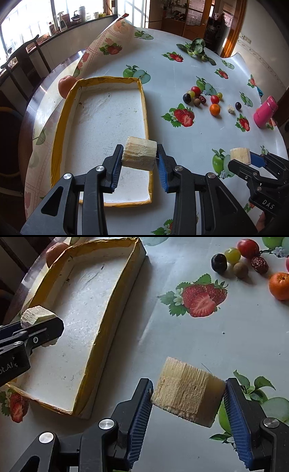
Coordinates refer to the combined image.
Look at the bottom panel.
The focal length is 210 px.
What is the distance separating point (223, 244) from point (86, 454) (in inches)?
13.00

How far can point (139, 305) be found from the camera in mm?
299

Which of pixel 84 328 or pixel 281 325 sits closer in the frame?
pixel 281 325

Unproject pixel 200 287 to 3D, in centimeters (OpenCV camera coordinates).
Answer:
(7.5, -9.2, 27.0)

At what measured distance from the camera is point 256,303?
22.7 cm

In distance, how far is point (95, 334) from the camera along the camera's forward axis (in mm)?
306

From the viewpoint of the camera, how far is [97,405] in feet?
0.85

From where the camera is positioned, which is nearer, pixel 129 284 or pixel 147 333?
pixel 147 333

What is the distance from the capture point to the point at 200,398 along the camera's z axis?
0.334 feet

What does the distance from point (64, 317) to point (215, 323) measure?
260mm

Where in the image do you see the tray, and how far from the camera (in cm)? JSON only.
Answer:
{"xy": [113, 300], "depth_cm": 27.4}

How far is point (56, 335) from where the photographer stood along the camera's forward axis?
190 mm

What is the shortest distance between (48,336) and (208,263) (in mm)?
242

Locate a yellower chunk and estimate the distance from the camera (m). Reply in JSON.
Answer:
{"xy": [185, 395], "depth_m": 0.104}

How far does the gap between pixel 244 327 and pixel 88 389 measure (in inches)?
7.90

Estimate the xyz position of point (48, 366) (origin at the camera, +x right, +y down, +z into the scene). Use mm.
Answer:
(-160, 23, 323)

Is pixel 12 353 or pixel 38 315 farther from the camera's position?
pixel 38 315

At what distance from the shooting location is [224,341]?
22.5 centimetres

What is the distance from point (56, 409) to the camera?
23.7 centimetres
